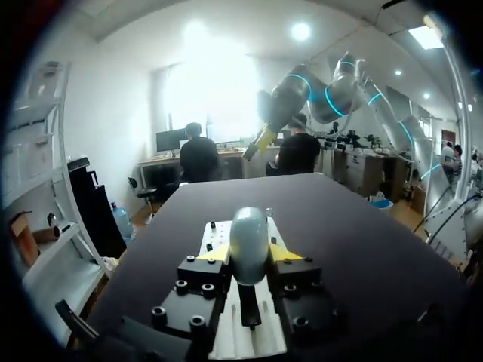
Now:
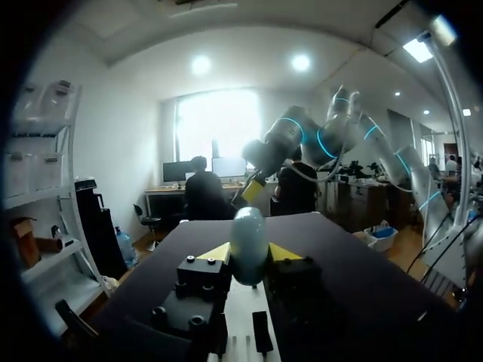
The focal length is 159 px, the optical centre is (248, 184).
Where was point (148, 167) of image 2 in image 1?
[141, 138]
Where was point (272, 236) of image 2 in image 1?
[280, 194]
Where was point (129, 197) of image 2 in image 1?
[123, 170]
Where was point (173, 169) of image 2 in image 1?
[167, 138]
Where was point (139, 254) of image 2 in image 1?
[136, 229]
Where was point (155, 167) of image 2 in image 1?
[148, 137]
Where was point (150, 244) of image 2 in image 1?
[147, 217]
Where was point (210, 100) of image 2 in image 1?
[203, 67]
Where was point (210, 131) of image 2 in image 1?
[204, 98]
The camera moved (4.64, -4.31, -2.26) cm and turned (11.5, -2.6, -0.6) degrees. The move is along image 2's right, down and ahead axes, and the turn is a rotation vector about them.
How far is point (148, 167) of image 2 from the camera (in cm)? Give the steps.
Same point in image 1: (141, 138)
Lens distortion: too large to triangulate
Depth by eye ≈ 233.0 cm
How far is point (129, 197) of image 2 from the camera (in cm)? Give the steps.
Same point in image 1: (123, 170)
Lens distortion: too large to triangulate
Depth by eye ≈ 182.7 cm
